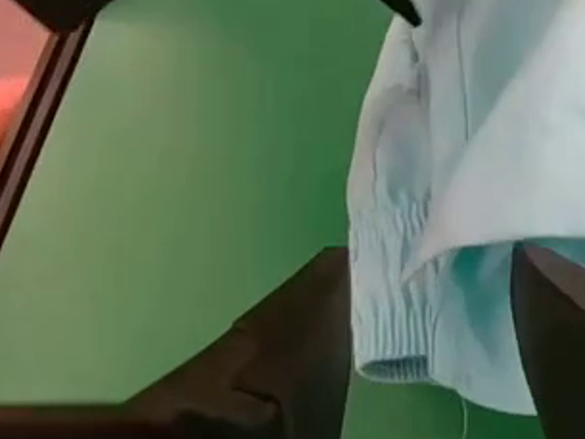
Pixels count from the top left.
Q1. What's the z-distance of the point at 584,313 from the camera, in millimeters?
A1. 74 mm

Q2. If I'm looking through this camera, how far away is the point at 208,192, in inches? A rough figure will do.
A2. 12 in

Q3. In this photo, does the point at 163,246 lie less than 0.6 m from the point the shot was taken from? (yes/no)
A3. yes

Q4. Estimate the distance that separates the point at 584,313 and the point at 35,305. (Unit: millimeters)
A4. 274 mm

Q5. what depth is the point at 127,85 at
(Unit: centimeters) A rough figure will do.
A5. 33 cm

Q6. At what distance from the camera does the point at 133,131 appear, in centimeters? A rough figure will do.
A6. 32 cm

